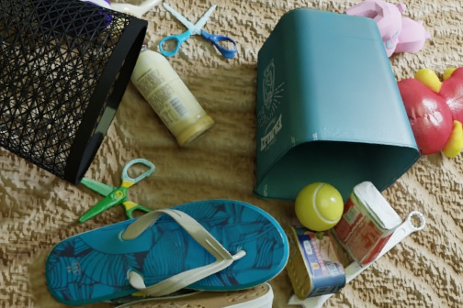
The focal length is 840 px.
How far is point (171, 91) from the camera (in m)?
1.122
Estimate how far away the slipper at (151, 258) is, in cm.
102.4
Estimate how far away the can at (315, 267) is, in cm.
114.0
